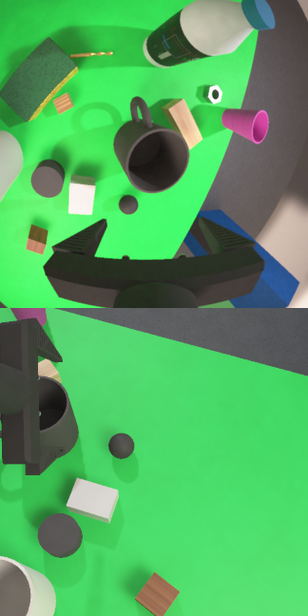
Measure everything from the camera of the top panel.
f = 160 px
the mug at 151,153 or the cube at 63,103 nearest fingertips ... the mug
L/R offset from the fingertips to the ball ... 4 centimeters to the left
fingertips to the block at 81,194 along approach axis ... 7 centimeters
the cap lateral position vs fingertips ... 15 centimeters to the left
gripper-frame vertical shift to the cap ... 3 centimeters up
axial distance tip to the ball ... 10 centimeters
